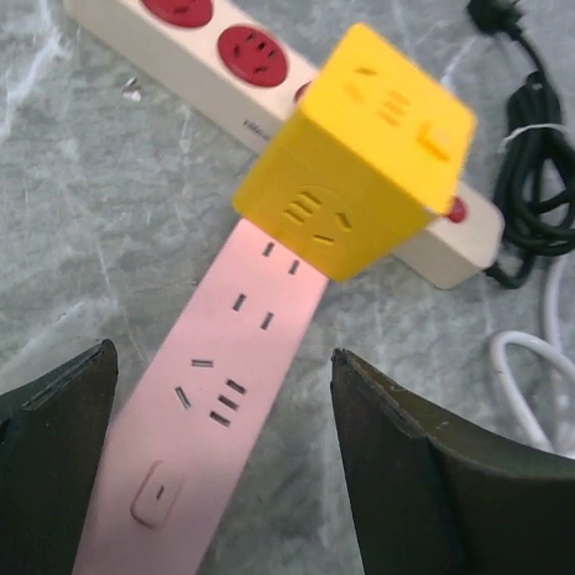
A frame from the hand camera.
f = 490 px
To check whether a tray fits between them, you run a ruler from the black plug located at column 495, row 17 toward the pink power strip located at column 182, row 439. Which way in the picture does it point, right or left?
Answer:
Left
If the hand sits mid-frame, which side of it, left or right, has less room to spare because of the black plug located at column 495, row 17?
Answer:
Right
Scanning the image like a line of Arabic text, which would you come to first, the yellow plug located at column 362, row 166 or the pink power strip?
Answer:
The yellow plug
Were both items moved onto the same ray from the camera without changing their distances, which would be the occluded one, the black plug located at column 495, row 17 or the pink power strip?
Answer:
The black plug
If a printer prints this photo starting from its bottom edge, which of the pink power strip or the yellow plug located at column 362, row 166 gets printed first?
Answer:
The pink power strip
